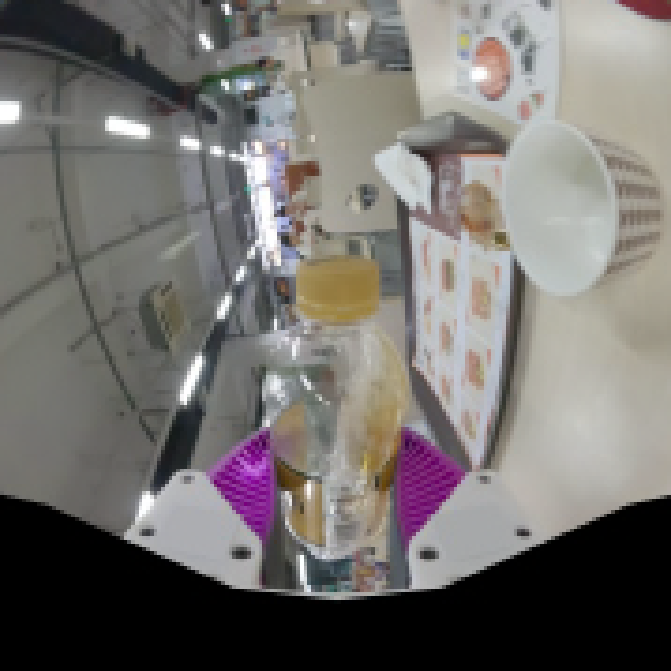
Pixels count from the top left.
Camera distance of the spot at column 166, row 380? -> 450.5cm
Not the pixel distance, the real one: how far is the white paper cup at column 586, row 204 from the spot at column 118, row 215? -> 500.6cm
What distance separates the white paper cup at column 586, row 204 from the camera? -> 9.9cm
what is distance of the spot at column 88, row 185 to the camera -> 288.0cm
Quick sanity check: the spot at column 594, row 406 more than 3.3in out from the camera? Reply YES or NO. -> YES
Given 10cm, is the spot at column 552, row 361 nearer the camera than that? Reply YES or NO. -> NO
